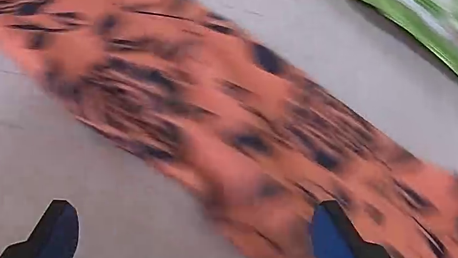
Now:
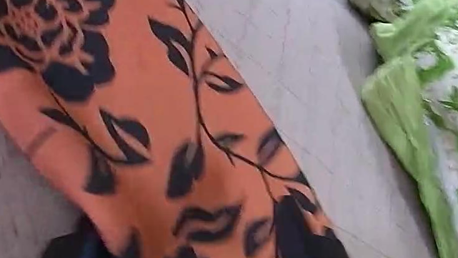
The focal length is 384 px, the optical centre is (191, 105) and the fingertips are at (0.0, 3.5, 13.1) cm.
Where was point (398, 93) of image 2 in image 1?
out of view
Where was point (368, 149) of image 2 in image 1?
[320, 0]
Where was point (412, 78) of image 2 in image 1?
out of view
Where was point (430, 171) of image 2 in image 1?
out of view
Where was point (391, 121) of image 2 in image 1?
out of view
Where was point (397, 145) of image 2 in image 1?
out of view
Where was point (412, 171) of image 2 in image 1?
[367, 0]
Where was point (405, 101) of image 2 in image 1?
out of view
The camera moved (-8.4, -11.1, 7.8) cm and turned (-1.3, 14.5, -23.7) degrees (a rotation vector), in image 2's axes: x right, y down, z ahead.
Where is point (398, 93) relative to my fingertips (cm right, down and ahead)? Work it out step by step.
Same point in image 1: out of view, so can't triangulate
Depth by eye ≈ 28.2 cm
Right of the camera ≈ 17.0 cm
Down from the camera ≈ -0.9 cm
From the fingertips = (right, down, depth) - fingertips = (17.0, -0.9, 28.2) - (0.0, 3.5, 13.1) = (17.0, -4.4, 15.1) cm
Between the fingers? no
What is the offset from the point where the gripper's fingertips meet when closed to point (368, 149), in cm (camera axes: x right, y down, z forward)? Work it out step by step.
Same point in image 1: (320, 0)
Lens distortion: large, but it has little effect on this depth
Without the rotation = (320, 0) rotated by (1.3, -14.5, 23.7) degrees = (252, 36)
Shift in x = 252 - 368 = -116 px
Pixels from centre = 252 - 191 = 61 px
Depth = (focal length * move right - pixels from centre * move ahead) / shift = (384 * (-8.4) - 61 * 7.8) / (-116) = (-3225.6 - 475.8) / (-116) = -3701.4 / (-116) = 31.9 cm
Right of the camera ≈ 16.0 cm
Down from the camera ≈ 4.1 cm
From the fingertips = (right, down, depth) - fingertips = (16.0, 4.1, 31.9) - (0.0, 3.5, 13.1) = (16.0, 0.6, 18.8) cm
Between the fingers? no
